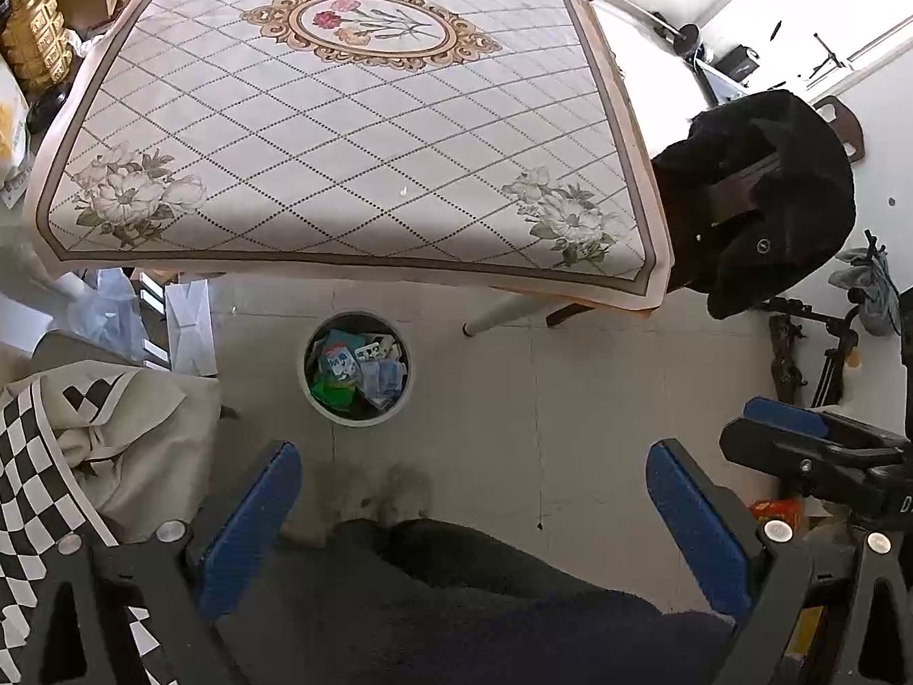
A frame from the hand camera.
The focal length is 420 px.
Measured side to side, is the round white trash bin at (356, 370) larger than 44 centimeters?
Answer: No
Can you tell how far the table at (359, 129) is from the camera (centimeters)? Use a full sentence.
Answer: The distance from the camera to the table at (359, 129) is 44.6 centimeters.
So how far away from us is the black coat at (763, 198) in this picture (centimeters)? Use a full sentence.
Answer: The range from the camera to the black coat at (763, 198) is 89.4 centimeters.
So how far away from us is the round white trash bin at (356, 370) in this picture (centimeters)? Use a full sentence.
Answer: The depth of the round white trash bin at (356, 370) is 83.1 centimeters.
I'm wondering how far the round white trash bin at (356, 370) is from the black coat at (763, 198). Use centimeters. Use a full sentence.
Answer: Measured point to point, the black coat at (763, 198) and the round white trash bin at (356, 370) are 110.4 centimeters apart.
